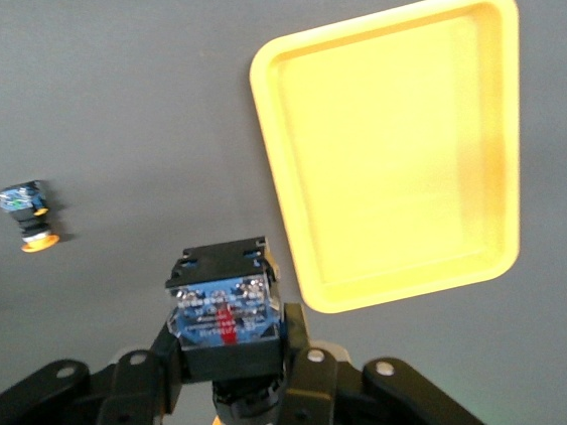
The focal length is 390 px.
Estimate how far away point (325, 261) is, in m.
0.50
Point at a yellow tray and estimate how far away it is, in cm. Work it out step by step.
Position in the image: (387, 108)
Opposite edges: (274, 183), (517, 125)
Span in the image = √((517 - 274)² + (183 - 125)²) = 250 px
True span ≈ 26.7 cm
Distance from the camera = focal length · true span / span in the image = 390 · 26.7 / 250 = 41.7 cm
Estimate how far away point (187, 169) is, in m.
0.45
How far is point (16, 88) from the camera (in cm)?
41.8
